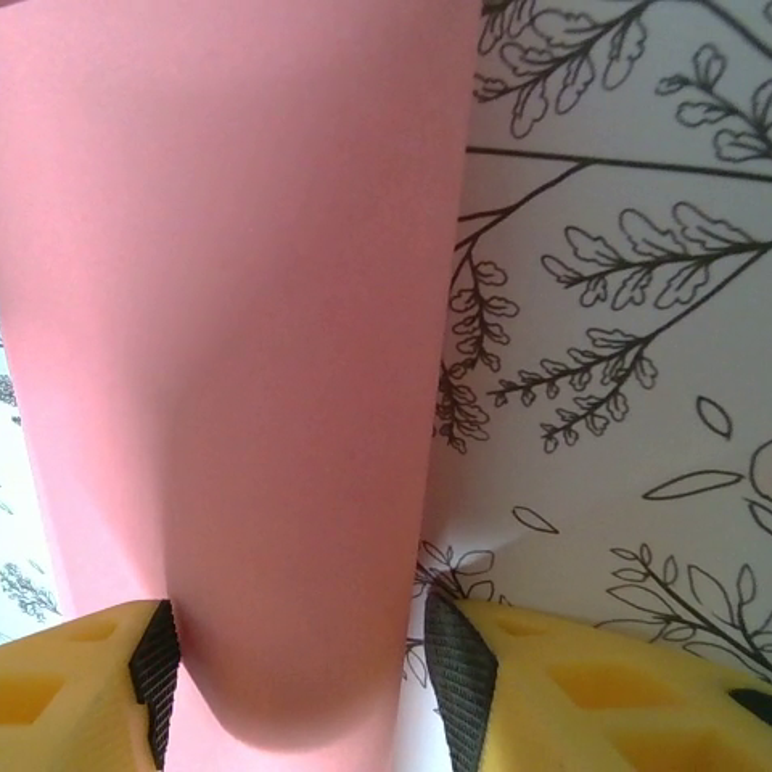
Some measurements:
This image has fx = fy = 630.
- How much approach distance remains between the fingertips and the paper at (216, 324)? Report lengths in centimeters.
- Roughly 0.6 cm.
